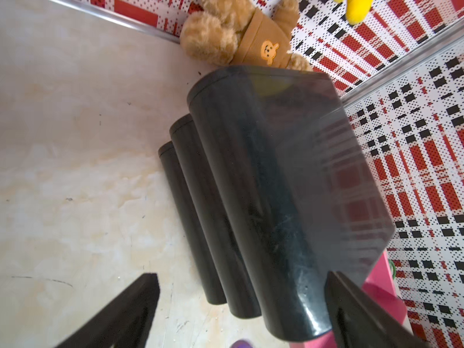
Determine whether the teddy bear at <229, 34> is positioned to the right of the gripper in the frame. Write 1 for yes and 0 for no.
0
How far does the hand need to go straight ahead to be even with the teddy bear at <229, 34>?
about 32.4 centimeters
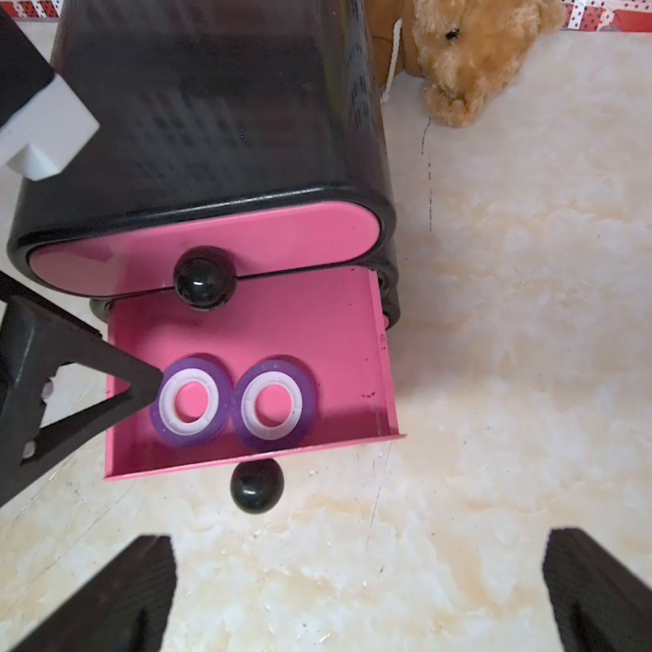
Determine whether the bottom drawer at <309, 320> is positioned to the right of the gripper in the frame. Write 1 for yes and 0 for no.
0
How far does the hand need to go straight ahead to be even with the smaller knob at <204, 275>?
about 13.2 centimeters
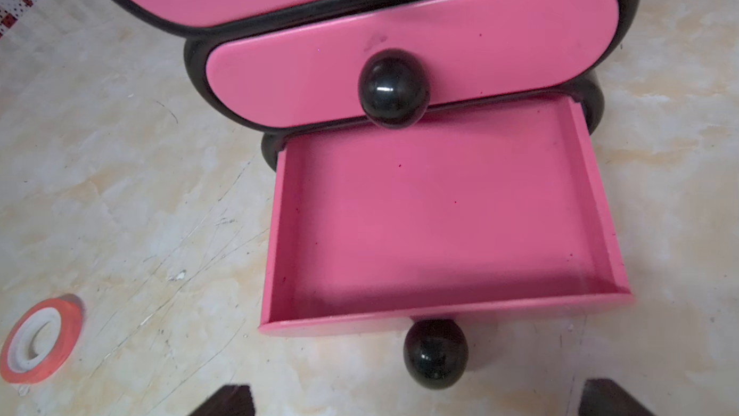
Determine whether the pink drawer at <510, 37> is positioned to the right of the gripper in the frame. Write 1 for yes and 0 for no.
1
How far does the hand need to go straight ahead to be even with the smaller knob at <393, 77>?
about 9.2 centimeters
